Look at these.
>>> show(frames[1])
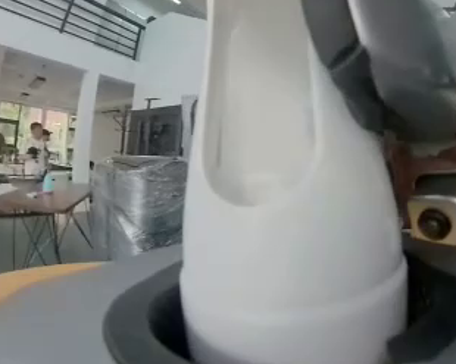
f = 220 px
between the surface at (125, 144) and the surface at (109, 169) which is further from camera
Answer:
surface at (125, 144)
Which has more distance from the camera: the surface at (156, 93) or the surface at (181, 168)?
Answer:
surface at (156, 93)
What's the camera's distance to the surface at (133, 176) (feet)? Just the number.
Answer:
4.8
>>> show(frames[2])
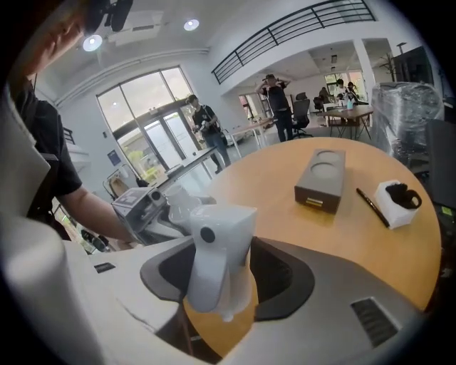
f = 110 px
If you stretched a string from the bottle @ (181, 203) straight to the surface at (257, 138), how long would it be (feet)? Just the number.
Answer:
13.4
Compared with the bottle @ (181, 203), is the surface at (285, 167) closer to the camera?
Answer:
no
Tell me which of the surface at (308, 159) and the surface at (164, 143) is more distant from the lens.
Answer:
surface at (164, 143)
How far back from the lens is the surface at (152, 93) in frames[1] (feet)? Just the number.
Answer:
13.5
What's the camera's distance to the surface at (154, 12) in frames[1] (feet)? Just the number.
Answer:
18.7
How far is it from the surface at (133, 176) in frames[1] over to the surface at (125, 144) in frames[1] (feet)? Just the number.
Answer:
9.4
